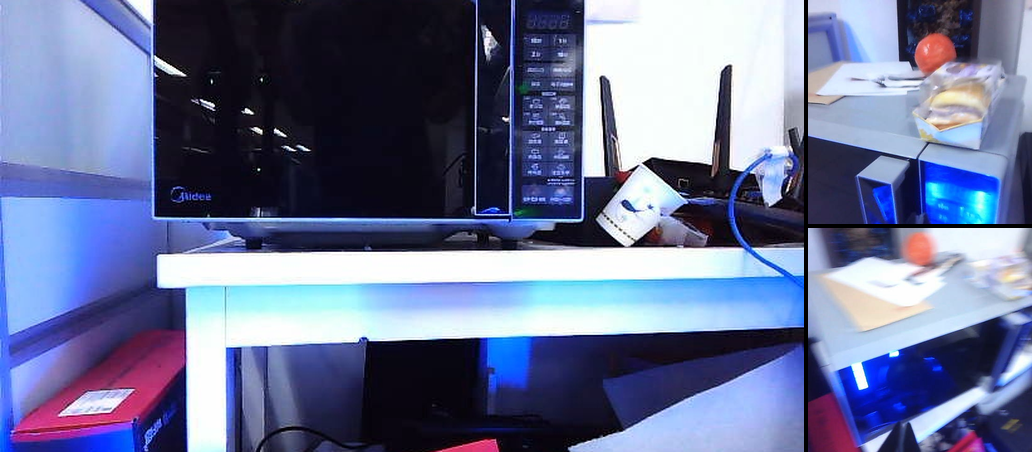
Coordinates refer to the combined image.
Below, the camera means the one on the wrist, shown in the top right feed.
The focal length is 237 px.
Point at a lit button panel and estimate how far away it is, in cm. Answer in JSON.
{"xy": [960, 215], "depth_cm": 23.4}
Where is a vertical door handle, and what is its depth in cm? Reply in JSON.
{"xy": [883, 201], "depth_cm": 21.3}
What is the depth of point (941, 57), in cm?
42.8
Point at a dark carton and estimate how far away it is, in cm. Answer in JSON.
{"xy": [938, 25], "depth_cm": 65.3}
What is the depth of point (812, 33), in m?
0.76
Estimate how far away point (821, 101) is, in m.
0.34
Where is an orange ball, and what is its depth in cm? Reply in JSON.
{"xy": [935, 52], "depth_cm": 42.0}
